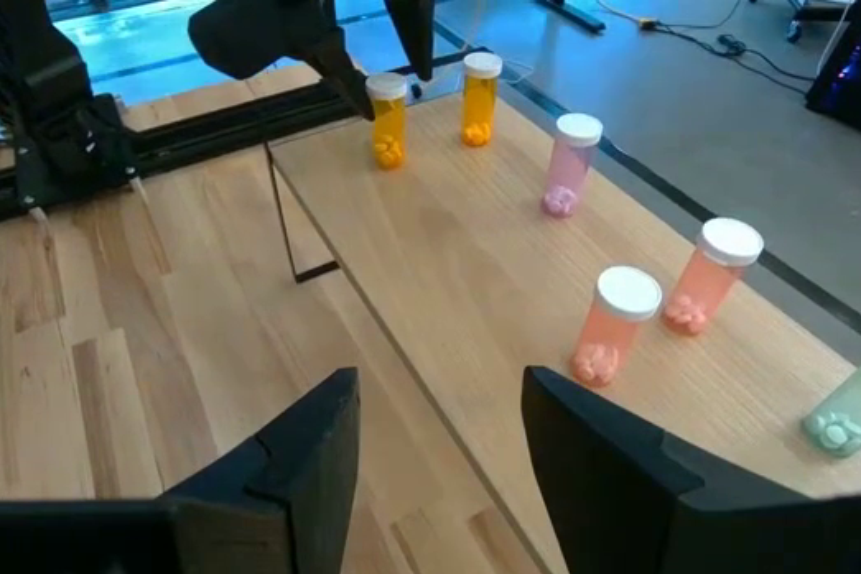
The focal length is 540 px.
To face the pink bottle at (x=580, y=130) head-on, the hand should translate 9 cm to the right and 4 cm up.
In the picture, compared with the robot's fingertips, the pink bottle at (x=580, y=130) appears higher.
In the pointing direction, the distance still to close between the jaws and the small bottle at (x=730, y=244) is 14 cm.
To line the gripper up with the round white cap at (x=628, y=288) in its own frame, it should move 9 cm to the right and 2 cm down.
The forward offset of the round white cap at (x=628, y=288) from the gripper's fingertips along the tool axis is 12 cm.
